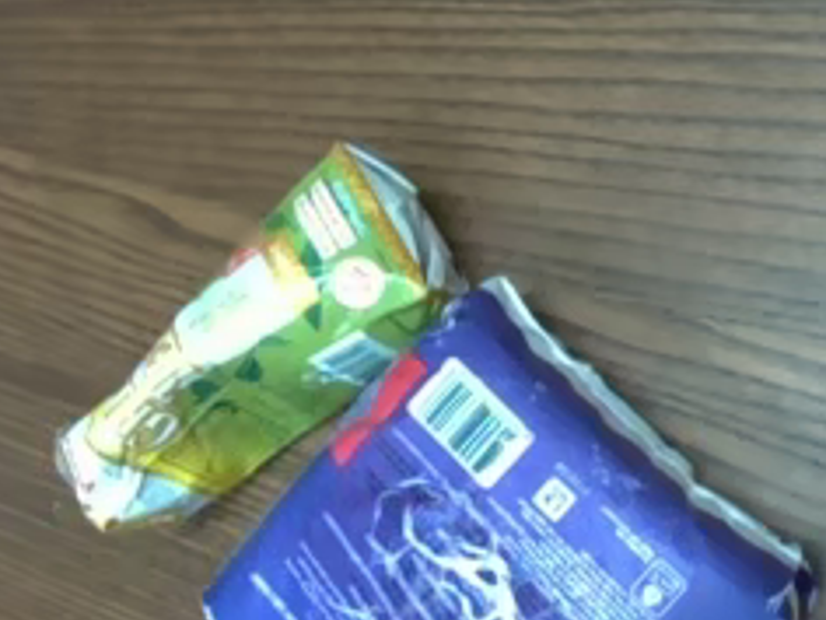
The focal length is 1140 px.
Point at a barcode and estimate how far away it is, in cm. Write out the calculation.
Pixel: (481, 432)
Edges: (427, 380), (512, 465)
Span in the image = sqrt((512 - 427)^2 + (465 - 380)^2) = 120 px
Physical span ≈ 3.2 cm
Distance from the camera = focal length * physical span / span in the image = 1140 * 3.2 / 120 = 30.4 cm
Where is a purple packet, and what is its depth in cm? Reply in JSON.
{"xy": [505, 607], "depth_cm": 28.6}
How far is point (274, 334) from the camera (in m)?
0.318
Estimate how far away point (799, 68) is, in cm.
33.3
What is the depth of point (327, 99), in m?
0.382
